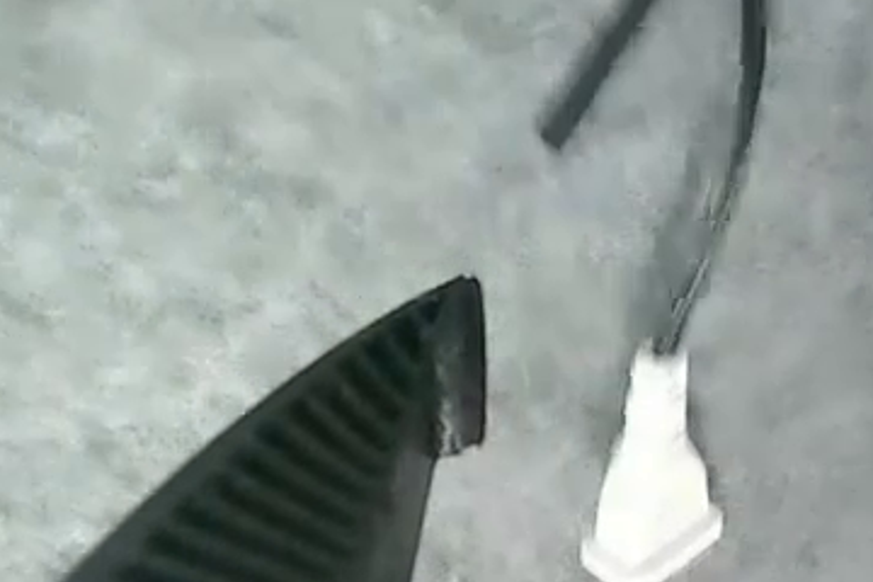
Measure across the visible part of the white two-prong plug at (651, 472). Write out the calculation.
Actual size ≈ 1.9 cm
Opposite edges: (609, 461), (710, 488)
Size in the image = sqrt((710 - 609)^2 + (488 - 461)^2) = 105 px
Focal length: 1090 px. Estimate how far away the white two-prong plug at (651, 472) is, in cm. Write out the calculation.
Depth = focal length * actual size / size in the image = 1090 * 1.9 / 105 = 19.7 cm
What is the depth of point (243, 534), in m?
0.090
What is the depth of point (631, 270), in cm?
18.5
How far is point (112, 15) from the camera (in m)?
0.182
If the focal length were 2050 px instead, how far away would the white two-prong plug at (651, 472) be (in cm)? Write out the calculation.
Depth = focal length * actual size / size in the image = 2050 * 1.9 / 105 = 37.1 cm
